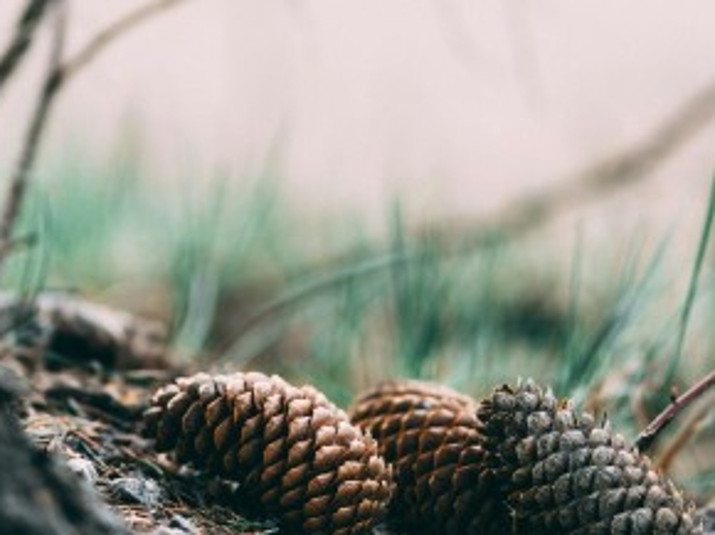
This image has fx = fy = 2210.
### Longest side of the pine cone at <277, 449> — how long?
8.8 cm

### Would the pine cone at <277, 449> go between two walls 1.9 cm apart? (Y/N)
N

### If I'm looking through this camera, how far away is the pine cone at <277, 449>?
75.5 cm

